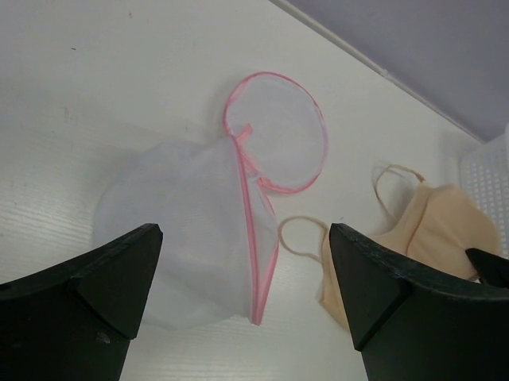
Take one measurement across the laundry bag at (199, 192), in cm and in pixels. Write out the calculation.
Physical size ≈ 16.9 cm
Edge pixels: (126, 164), (277, 223)
Size in the image = sqrt((277 - 126)^2 + (223 - 164)^2) = 162 px
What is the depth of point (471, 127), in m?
0.66
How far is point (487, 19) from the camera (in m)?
0.44
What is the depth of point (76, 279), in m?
0.08
